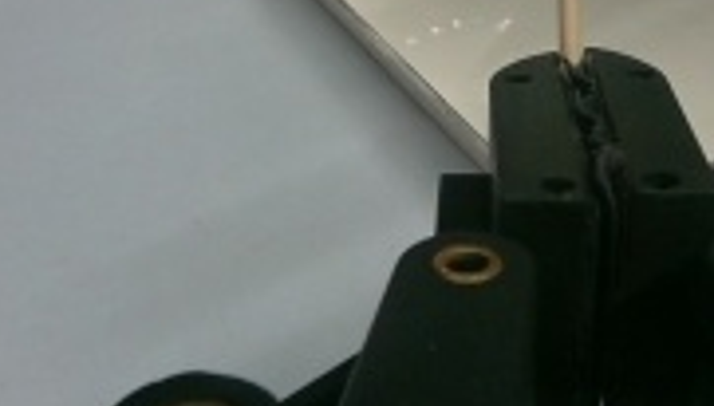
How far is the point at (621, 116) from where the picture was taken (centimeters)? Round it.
9 centimeters
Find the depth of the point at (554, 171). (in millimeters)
81 millimeters
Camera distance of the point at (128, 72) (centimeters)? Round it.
23 centimeters
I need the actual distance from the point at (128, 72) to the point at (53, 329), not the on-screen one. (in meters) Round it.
0.08 meters
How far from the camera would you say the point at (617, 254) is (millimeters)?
78 millimeters
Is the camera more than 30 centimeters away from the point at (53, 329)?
nope
